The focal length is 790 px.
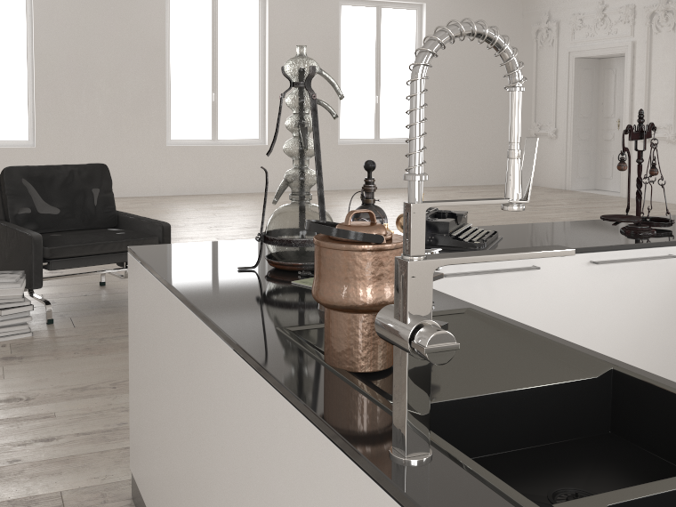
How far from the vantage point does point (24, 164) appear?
11.9 meters

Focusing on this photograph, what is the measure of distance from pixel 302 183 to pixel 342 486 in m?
1.24

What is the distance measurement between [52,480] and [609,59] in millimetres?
13435

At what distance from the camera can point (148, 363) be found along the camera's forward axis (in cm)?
241

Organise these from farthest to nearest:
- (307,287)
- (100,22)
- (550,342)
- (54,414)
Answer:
(100,22)
(54,414)
(307,287)
(550,342)

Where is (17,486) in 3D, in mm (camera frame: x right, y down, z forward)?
(-1155, 833, 2885)

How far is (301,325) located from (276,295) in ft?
1.00

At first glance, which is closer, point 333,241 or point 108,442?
point 333,241

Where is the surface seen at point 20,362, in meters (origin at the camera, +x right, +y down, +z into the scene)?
(-1.71, 0.59, 4.25)

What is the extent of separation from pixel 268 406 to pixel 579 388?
55 centimetres

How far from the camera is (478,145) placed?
15.4 m

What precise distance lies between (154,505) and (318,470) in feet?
4.54

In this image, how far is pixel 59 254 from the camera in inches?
194

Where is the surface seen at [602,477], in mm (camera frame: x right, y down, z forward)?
(417, 350, 1304)

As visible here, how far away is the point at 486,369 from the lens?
4.80 ft

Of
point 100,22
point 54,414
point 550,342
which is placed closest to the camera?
point 550,342

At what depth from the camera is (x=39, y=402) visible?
145 inches

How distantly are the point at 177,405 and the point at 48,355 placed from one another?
260 cm

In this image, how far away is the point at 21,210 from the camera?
214 inches

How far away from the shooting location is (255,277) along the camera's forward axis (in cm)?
220

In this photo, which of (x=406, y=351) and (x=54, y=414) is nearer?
(x=406, y=351)

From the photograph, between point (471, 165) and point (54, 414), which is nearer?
point (54, 414)

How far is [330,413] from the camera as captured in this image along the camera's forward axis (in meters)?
1.22
